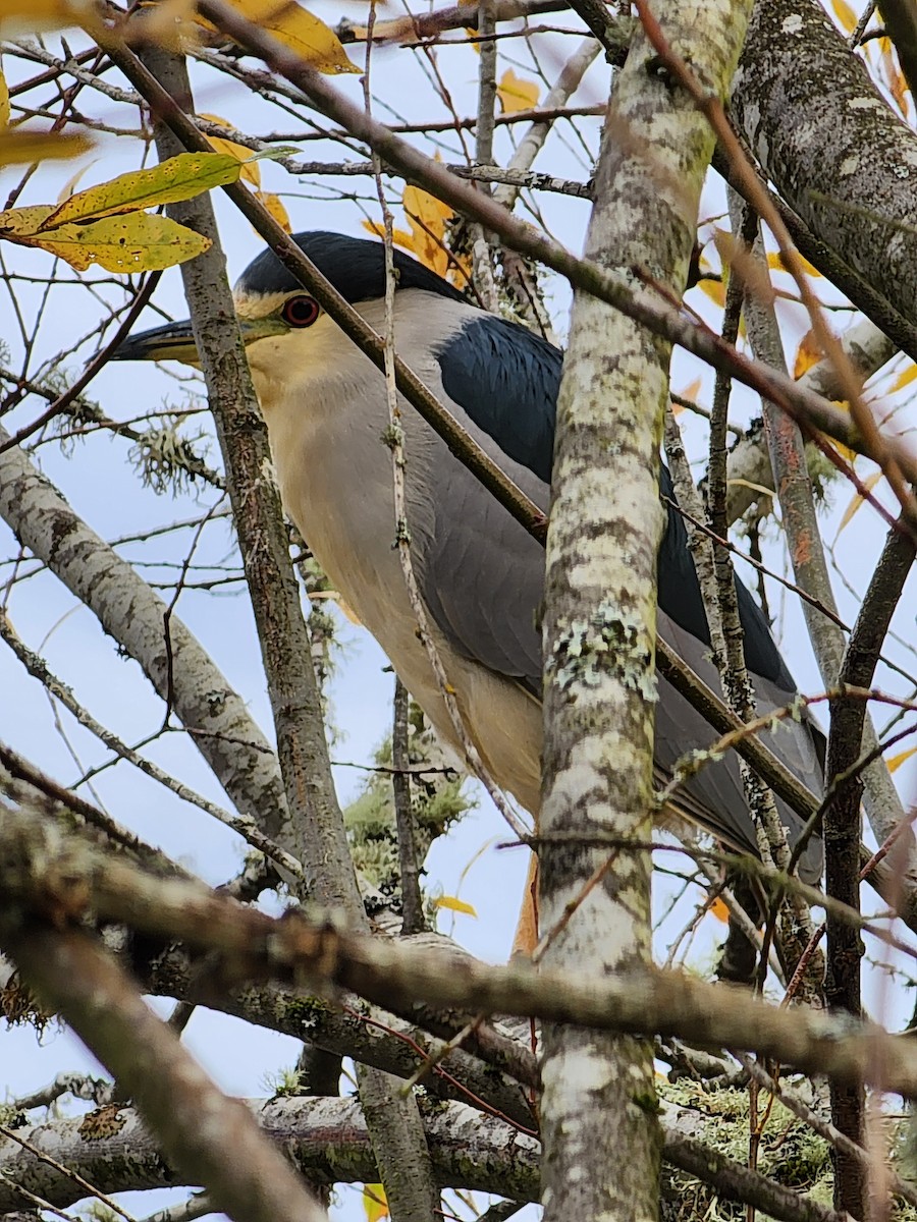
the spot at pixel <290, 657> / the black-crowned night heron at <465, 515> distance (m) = 0.313
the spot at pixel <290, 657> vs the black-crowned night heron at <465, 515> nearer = spot at pixel <290, 657>
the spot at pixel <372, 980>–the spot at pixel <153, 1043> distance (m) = 0.055
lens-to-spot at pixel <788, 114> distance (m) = 0.857
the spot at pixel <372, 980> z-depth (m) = 0.552
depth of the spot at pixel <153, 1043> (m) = 0.539
